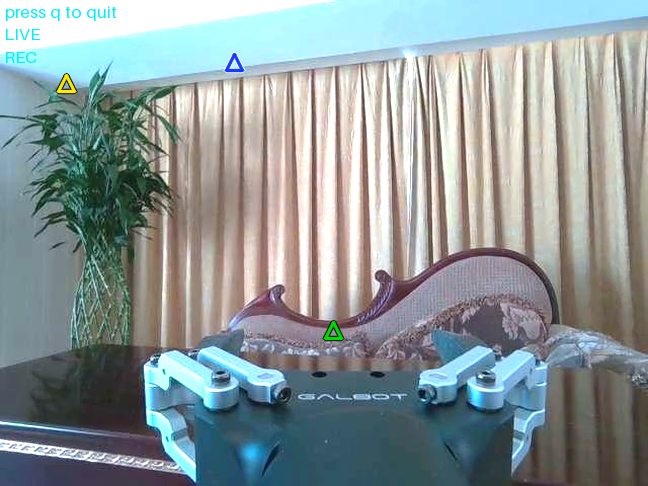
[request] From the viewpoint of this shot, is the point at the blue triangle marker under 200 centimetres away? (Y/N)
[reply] N
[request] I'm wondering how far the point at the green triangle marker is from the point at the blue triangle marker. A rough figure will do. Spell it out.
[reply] one hundred eighty centimetres
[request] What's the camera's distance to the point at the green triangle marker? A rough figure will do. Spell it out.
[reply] two hundred two centimetres
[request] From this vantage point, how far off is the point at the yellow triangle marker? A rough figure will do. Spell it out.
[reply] two hundred seventy-seven centimetres
